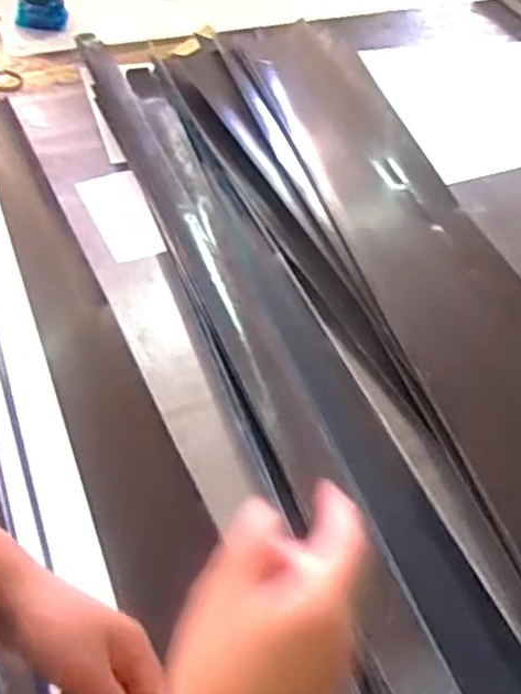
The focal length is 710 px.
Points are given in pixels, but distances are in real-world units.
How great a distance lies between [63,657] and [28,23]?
93.1cm

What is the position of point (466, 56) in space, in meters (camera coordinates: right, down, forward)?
(0.405, -0.570, 1.358)

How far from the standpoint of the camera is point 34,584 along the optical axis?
44.0cm

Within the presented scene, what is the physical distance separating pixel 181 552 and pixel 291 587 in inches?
10.60

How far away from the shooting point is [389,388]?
692mm

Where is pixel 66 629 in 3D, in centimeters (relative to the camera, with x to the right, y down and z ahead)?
(-11.6, 16.9, 43.5)

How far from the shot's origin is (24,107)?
941 millimetres

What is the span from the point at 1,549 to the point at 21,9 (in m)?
0.881

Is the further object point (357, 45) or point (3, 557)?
point (357, 45)

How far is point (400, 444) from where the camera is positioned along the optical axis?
65.4 cm

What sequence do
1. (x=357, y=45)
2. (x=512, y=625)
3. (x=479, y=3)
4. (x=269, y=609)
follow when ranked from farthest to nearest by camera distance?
1. (x=357, y=45)
2. (x=479, y=3)
3. (x=512, y=625)
4. (x=269, y=609)

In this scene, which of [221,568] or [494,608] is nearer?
[221,568]

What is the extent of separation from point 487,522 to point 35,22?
93.0 cm

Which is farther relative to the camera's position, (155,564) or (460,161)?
(460,161)

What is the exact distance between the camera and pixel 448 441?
669 mm

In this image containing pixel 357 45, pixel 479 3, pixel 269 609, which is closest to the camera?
pixel 269 609

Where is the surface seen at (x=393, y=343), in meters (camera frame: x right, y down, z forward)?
(0.135, -0.004, 0.714)

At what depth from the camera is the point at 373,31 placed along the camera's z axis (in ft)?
4.646

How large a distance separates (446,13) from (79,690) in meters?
1.325

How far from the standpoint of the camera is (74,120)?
93.4 cm

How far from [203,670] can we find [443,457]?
0.406 m

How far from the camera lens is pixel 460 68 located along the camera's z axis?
4.513 feet

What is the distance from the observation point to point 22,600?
43.6cm
